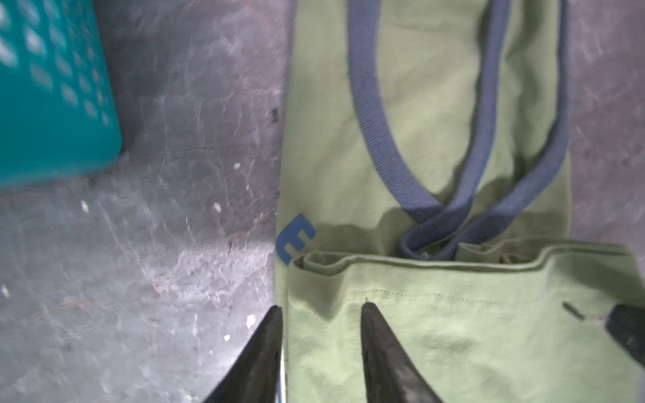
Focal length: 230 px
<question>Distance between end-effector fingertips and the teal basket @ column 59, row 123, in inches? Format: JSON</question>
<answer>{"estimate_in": 5.2}</answer>
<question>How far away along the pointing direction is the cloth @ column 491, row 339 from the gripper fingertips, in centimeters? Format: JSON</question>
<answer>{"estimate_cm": 1.8}</answer>
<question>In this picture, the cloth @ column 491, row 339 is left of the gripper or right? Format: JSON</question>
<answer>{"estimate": "right"}</answer>
